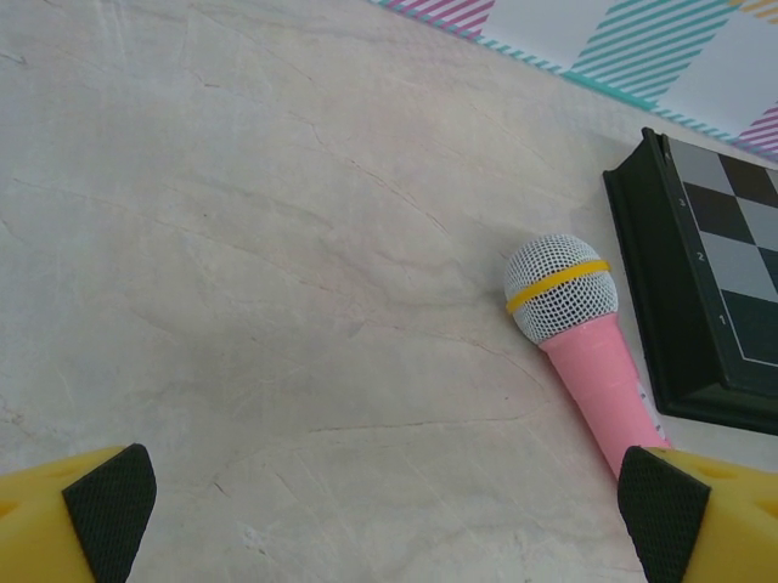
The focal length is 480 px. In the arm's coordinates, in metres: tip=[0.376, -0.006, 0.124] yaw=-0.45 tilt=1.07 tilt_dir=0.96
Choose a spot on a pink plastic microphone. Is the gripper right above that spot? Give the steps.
Pink plastic microphone: at (584, 352)
Spot straight below the gripper: (306, 539)
Error right in the picture ~ 0.113 m
Error up in the picture ~ 0.074 m
Picture right, in the arm's axes = (cos(yaw), sin(yaw)) = (cos(-0.45), sin(-0.45)) = (0.900, -0.435)
Picture up, in the arm's axes = (-sin(yaw), cos(yaw)) = (0.435, 0.900)
Move = error right * picture right + error up * picture up = 0.113 * (0.900, -0.435) + 0.074 * (0.435, 0.900) = (0.134, 0.017) m
New position = tip + move = (0.376, -0.006) + (0.134, 0.017) = (0.510, 0.011) m
Length of the move = sqrt(0.134**2 + 0.017**2) = 0.135 m
Lined up (within 0.02 m)? 0.135 >= 0.02, so no
